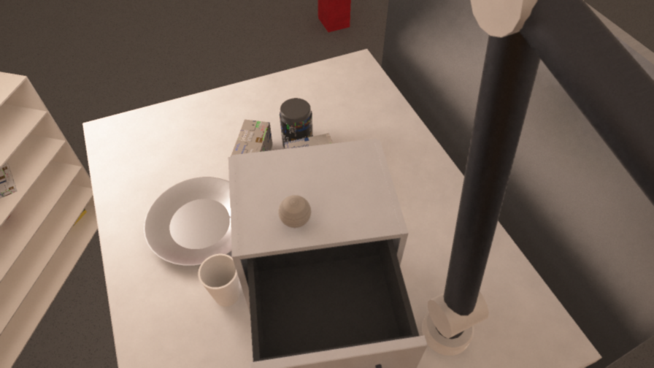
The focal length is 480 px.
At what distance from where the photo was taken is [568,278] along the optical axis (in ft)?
3.164

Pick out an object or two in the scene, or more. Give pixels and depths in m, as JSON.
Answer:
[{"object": "cup", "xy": [218, 277], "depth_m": 0.910}, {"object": "jar", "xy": [295, 120], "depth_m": 1.056}, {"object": "ball", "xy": [294, 211], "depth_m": 0.602}, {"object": "plate", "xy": [190, 221], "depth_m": 1.022}]

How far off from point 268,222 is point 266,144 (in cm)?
48.9

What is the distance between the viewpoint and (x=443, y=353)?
2.767 feet

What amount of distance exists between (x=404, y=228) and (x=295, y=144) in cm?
49.4

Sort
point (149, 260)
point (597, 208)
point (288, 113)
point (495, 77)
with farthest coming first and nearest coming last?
point (288, 113)
point (149, 260)
point (597, 208)
point (495, 77)

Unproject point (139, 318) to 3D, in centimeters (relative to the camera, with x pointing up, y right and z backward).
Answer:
(-25.3, -35.2, -89.4)

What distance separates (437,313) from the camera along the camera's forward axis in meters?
0.788

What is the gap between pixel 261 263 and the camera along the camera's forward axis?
0.689 m

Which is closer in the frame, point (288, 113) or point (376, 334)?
point (376, 334)

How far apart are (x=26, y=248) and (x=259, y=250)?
169.5 cm

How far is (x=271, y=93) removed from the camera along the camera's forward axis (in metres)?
1.278

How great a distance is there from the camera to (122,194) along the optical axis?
1.071 meters

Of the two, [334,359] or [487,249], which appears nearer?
[334,359]

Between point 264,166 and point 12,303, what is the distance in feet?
5.124

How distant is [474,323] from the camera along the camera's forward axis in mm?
779

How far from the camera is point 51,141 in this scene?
1.824m

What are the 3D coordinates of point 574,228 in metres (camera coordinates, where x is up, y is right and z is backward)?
(-0.085, 0.470, -0.904)
